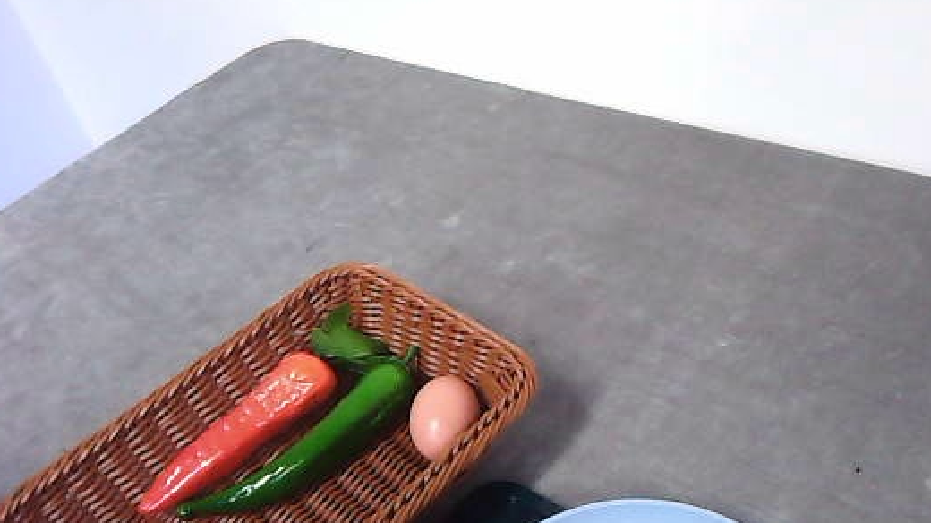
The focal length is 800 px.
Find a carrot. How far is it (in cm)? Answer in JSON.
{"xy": [242, 428], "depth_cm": 49.3}
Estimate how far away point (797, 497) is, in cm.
46.2
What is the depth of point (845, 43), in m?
0.608
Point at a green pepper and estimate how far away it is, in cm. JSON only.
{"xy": [317, 448], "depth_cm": 47.7}
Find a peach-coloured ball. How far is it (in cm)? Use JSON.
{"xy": [444, 418], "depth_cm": 46.6}
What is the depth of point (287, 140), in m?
0.826
